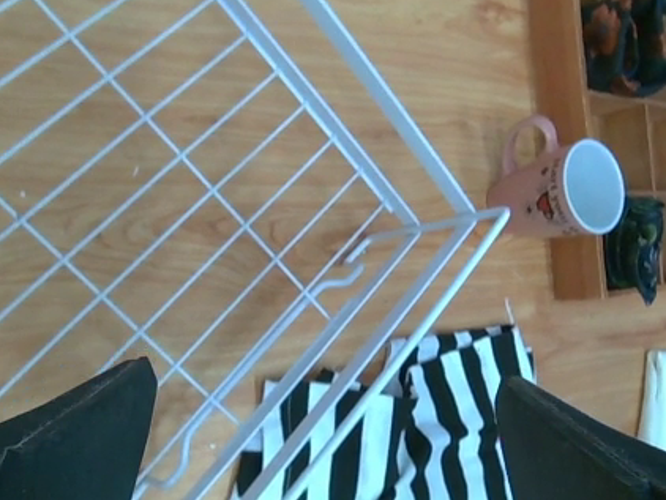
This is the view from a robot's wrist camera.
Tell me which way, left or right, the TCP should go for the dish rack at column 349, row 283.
right
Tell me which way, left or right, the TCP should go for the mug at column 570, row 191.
right
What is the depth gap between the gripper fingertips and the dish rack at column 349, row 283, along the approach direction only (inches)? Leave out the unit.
7.4
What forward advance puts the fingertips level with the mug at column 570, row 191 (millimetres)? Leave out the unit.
279
